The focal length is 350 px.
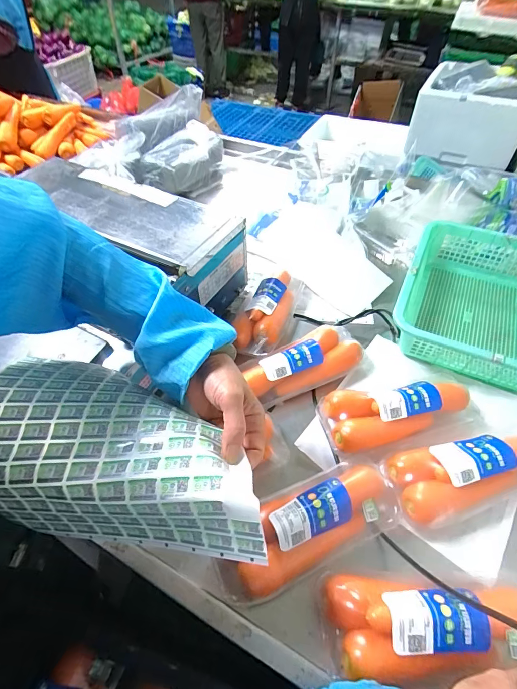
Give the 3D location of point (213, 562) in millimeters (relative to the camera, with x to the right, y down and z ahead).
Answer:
(-56, 271, 435)

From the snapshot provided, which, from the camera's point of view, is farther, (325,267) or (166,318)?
(325,267)

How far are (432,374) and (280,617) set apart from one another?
422 millimetres

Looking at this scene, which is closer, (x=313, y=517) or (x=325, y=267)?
(x=313, y=517)

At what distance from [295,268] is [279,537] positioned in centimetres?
57.0

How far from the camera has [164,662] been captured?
1.548 feet

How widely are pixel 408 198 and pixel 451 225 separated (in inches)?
10.59

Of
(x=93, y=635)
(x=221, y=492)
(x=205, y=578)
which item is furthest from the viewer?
(x=93, y=635)

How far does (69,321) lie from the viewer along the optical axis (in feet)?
1.44

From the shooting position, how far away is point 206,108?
2.33 meters

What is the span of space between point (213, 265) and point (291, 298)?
17.9cm

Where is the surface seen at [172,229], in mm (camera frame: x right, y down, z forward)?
(-148, -197, 600)

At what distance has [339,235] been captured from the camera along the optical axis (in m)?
0.81

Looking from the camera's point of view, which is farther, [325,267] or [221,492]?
[325,267]

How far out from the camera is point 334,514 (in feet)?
1.37

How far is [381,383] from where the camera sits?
0.59 metres

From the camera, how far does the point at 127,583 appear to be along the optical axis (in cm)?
52.0

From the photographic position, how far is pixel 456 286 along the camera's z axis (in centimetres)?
76.9

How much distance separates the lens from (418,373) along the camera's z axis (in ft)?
1.98

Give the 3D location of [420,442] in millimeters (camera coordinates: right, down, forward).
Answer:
(236, 143, 510)

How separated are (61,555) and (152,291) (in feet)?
1.25

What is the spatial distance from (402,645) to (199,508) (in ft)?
0.79

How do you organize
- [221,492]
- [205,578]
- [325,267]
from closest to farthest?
[221,492] < [205,578] < [325,267]
